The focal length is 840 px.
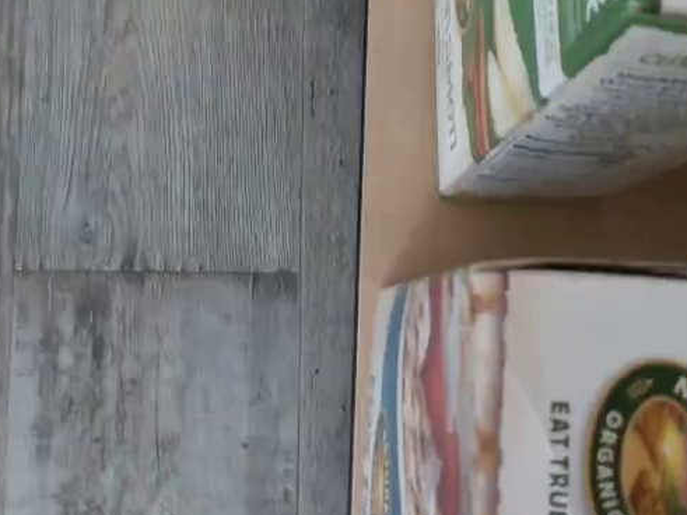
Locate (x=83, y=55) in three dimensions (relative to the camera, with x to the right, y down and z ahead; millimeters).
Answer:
(-123, -96, 410)

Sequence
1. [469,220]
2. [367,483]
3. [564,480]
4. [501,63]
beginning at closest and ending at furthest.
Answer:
[564,480]
[501,63]
[367,483]
[469,220]

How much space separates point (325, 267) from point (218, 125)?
85 millimetres

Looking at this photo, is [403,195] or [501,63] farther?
[403,195]

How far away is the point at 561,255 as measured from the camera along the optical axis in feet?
1.047

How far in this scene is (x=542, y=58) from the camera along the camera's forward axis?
0.552 ft

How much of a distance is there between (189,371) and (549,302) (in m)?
0.299

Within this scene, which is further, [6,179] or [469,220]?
[6,179]

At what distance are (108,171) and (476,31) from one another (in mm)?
230

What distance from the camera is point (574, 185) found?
0.277 metres

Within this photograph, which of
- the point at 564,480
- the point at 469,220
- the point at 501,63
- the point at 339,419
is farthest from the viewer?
the point at 339,419

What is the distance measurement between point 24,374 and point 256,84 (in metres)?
0.172

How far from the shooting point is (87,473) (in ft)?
1.294

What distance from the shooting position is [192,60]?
0.409 metres

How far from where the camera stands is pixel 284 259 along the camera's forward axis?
0.402 m

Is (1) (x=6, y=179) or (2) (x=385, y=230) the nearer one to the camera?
(2) (x=385, y=230)

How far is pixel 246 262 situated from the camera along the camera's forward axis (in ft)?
1.318

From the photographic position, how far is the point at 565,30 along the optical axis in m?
0.152

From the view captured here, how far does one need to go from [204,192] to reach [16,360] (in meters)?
0.115

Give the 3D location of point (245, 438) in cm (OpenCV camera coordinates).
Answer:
(-4.5, 8.4, 39.6)

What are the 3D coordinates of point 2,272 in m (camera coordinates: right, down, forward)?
(-0.158, 0.007, 0.402)

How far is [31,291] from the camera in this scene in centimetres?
40.1

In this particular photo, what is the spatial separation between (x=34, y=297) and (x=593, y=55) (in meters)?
0.323
